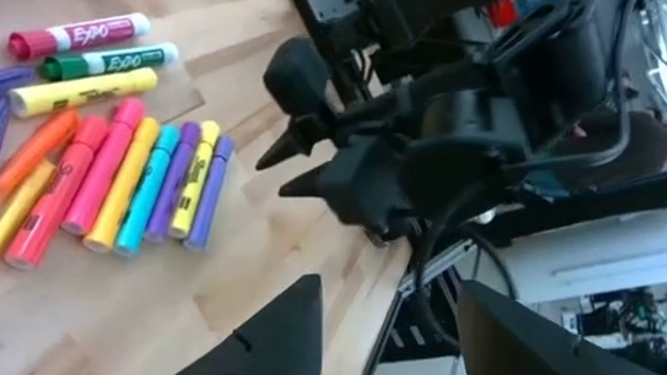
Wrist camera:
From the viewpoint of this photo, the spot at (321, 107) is 35.8 cm away.
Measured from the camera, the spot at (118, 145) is 35.5 cm away.
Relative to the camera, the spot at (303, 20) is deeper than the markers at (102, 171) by 34.9 cm.
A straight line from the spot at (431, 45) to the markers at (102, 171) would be 75.7 cm long.
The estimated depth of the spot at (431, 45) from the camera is 94.7 cm.
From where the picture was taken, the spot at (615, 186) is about 62.7 cm away.
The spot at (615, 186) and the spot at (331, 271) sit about 40.9 cm from each other.
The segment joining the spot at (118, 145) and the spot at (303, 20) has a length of 40.8 cm.
